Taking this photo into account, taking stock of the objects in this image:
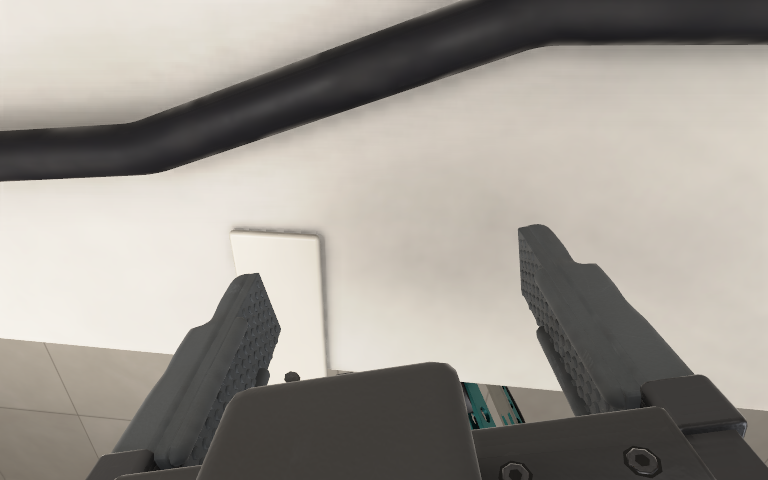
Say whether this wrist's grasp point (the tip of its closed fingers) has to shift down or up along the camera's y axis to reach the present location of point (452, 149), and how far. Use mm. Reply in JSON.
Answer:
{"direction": "up", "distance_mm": 57}

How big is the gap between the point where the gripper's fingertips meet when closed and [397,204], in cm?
6.0

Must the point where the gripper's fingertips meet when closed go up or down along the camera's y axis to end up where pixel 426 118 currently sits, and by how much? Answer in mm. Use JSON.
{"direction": "up", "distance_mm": 70}

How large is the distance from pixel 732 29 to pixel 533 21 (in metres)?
0.062

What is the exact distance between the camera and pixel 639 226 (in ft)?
0.668

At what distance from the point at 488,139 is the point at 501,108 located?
1.4 centimetres

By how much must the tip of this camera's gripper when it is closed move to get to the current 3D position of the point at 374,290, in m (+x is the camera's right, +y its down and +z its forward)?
(-0.008, 0.013, 0.076)

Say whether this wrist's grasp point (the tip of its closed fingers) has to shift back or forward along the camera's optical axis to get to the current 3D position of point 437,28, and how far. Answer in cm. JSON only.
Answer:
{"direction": "back", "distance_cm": 2.1}

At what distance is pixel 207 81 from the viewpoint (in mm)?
184

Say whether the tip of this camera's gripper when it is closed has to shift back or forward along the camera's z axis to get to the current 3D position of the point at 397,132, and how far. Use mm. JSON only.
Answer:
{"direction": "forward", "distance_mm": 32}

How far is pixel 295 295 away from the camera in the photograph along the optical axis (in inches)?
9.18

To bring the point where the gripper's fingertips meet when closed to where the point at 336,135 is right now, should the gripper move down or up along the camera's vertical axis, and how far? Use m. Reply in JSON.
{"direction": "up", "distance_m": 0.064}

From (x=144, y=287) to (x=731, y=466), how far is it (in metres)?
0.265

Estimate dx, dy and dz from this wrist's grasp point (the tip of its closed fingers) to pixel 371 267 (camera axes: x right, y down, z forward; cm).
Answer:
(-1.0, -0.1, 6.9)

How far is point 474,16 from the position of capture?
134mm

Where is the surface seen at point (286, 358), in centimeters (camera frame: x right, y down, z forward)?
(-6.0, 7.3, 25.8)

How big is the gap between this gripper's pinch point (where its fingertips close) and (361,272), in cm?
7.3

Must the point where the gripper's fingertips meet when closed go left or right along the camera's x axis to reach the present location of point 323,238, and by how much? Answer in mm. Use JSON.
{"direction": "left", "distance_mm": 35}

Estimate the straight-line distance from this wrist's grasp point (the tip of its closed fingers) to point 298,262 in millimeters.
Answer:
81

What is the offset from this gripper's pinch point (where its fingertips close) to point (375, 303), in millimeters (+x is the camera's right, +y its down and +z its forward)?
(-8, 21, 81)
